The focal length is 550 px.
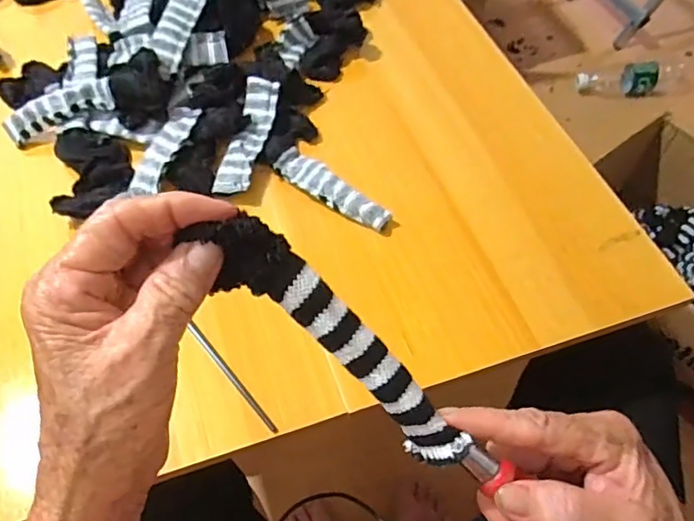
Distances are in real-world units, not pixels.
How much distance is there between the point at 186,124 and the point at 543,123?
352 millimetres

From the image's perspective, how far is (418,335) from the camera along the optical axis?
17.44 inches

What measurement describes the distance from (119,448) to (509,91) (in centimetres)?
54.4

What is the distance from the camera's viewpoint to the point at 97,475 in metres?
0.197

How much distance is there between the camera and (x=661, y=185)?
1.065 m

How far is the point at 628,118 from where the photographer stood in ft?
4.228

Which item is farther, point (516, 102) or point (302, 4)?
point (302, 4)

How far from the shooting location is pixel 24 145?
1.902ft

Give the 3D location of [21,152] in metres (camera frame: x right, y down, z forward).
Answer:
(-0.342, -0.111, 0.582)

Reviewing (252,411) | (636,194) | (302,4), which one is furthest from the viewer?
(636,194)

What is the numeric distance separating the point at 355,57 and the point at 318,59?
0.162 feet

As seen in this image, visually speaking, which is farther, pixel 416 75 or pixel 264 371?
pixel 416 75

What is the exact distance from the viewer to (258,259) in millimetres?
226

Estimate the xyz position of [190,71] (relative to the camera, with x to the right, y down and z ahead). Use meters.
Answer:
(-0.169, -0.198, 0.612)

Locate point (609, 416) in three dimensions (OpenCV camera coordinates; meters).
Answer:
(0.127, 0.077, 0.267)

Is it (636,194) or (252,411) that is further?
(636,194)

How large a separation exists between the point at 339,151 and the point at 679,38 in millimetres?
1282

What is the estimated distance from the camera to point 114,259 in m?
0.214

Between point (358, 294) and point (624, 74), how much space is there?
1.178 m

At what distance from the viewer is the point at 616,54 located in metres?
1.434

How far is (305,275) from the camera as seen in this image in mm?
237

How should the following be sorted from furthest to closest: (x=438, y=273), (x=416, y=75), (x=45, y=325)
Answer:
(x=416, y=75)
(x=438, y=273)
(x=45, y=325)

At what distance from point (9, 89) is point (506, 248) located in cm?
54.3
